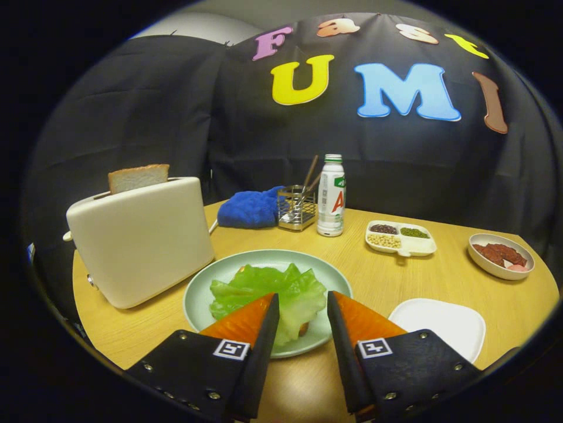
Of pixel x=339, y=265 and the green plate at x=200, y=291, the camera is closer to the green plate at x=200, y=291.
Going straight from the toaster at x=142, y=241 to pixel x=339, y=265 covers 31.2 cm.
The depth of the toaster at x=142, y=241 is 19.8 cm.
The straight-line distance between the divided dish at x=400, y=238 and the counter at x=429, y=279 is 15.2 cm.
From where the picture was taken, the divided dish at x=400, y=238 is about 36.5 cm away.
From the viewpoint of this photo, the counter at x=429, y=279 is 22.6 cm away.
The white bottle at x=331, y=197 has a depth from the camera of 40.6 cm.
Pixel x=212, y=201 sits 111.8 cm from the camera.
